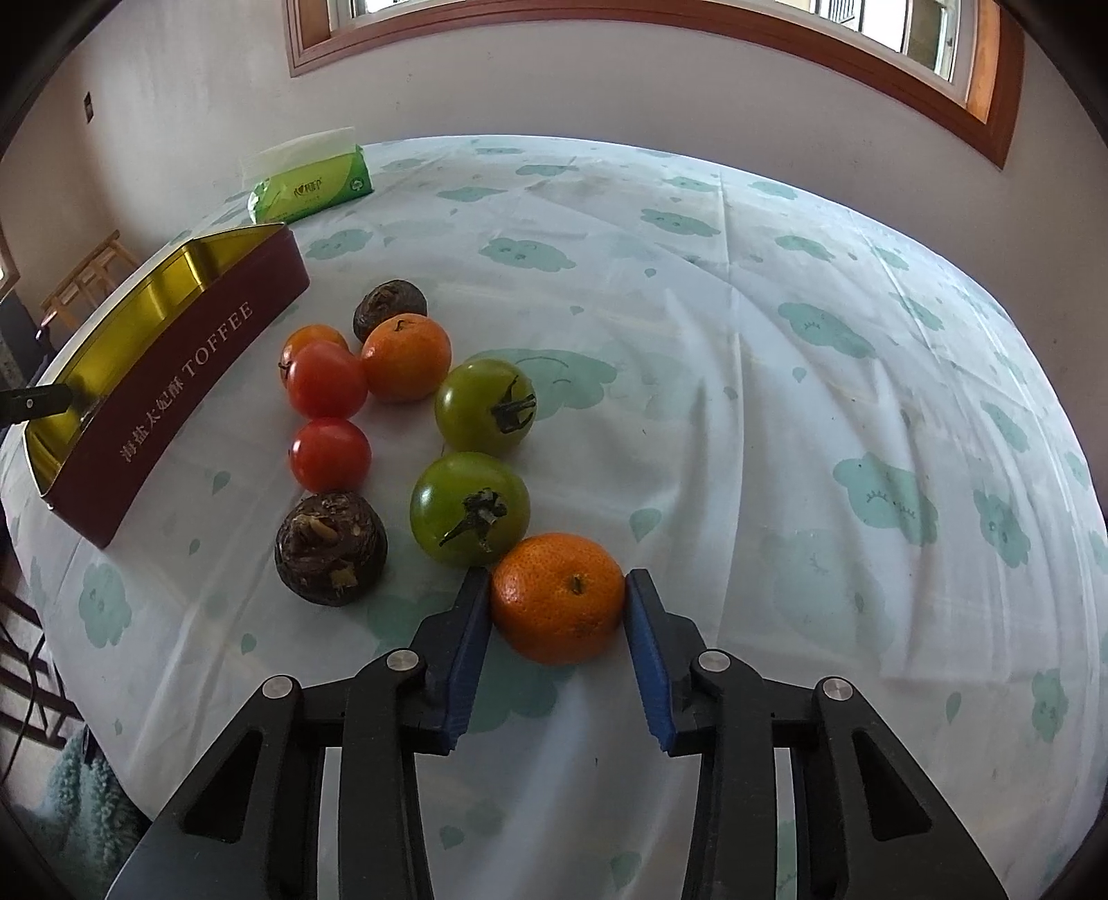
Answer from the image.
(1) Horizontal direction for moving the dark fruit near 332,545 to the orange near 555,601? (left/right)
Solution: right
(2) The orange near 555,601 is where the green tissue pack near 313,173 needs to go. Does it have to move closer to the camera or farther from the camera?
Solution: closer
(3) Is the green tissue pack near 313,173 positioned on the right or on the left of the orange near 555,601, as seen in the image?
Solution: left
(4) quick depth q: does the dark fruit near 332,545 need to go farther from the cam or closer to the cam to get to the green tissue pack near 313,173?
Solution: farther
